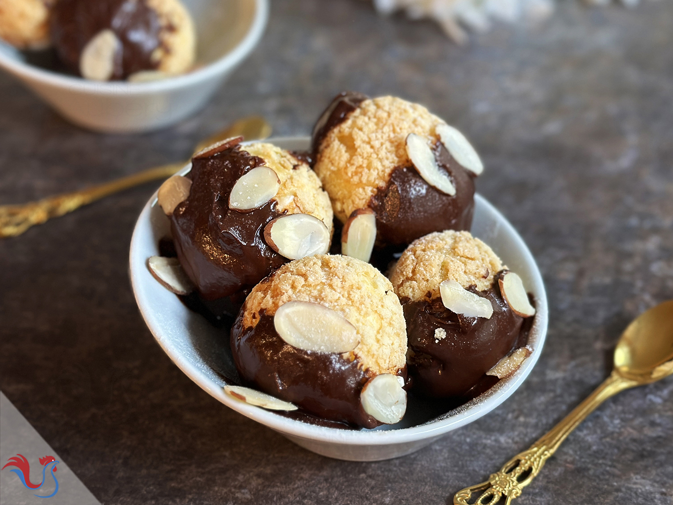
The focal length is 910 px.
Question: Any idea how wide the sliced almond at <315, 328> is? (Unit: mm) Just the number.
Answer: 12

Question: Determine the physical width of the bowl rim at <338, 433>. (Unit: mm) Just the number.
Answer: 97

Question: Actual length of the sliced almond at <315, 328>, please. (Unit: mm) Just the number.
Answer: 22

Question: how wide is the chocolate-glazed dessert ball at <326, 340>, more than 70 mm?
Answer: No.

